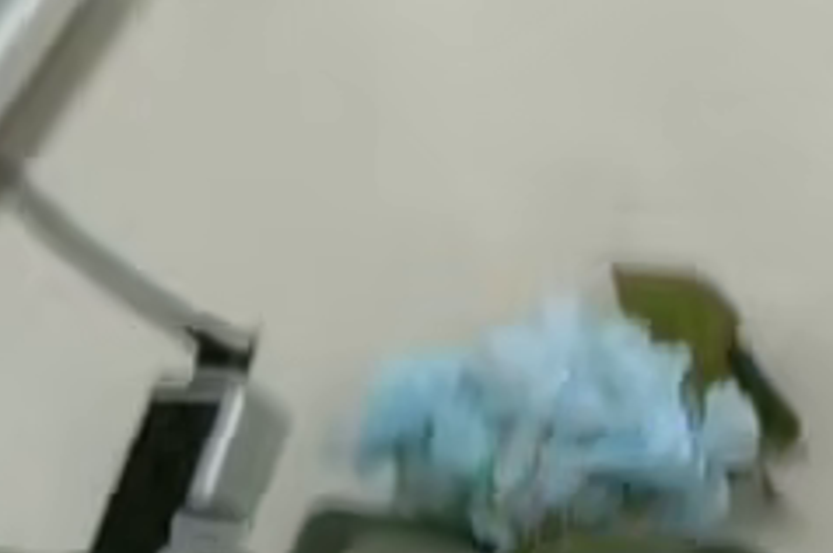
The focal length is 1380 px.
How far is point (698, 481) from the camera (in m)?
0.471
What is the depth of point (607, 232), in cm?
57.4
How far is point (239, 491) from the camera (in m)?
0.390
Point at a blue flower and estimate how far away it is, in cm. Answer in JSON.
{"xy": [561, 418], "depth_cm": 46.4}
